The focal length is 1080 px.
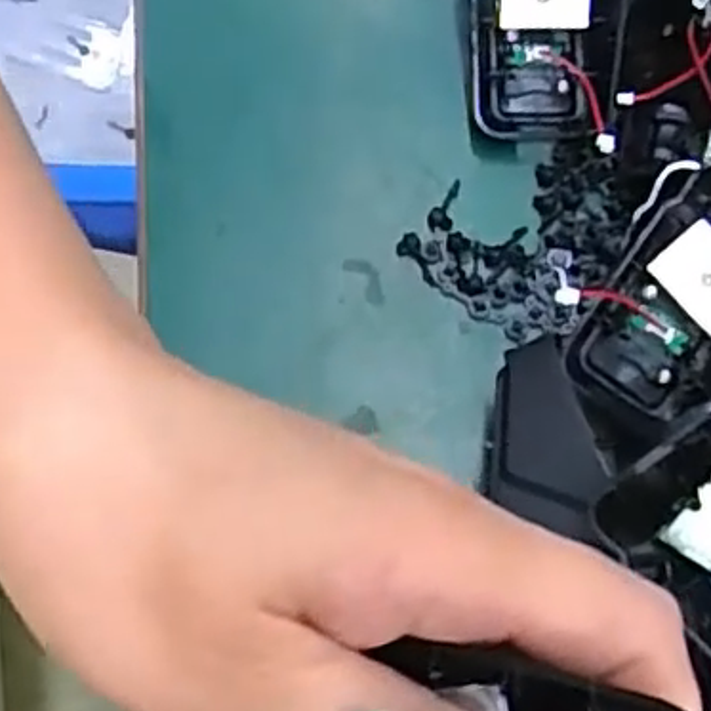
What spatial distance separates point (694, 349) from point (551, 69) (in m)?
0.10

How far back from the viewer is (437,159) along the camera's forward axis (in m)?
0.33

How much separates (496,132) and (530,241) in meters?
0.04

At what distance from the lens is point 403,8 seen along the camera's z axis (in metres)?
0.35

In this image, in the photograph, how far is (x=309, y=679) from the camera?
15.5 cm

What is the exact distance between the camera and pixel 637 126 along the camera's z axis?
12.92 inches

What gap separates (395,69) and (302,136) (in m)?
0.04

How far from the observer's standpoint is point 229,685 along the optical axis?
0.15 m

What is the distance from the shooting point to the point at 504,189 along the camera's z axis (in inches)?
13.04

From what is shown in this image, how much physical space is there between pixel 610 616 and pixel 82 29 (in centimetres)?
58.5

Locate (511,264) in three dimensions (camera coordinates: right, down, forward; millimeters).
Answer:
(47, -28, 325)

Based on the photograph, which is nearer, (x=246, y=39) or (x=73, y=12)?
(x=246, y=39)

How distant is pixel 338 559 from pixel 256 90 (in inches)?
8.87

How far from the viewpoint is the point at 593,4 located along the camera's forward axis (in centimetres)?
32.5

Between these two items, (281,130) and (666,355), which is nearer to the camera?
(666,355)

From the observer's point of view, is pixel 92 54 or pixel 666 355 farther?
pixel 92 54

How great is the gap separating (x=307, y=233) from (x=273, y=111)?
0.04 metres

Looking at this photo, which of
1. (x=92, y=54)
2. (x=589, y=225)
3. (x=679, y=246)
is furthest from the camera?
(x=92, y=54)

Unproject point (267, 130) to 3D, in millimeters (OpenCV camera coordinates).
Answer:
(-28, -72, 343)

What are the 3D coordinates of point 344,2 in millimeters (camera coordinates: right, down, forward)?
(-4, -116, 348)

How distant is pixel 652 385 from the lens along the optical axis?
0.957 ft

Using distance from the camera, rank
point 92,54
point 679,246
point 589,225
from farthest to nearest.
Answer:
point 92,54 → point 589,225 → point 679,246

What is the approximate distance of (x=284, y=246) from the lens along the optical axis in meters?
0.33
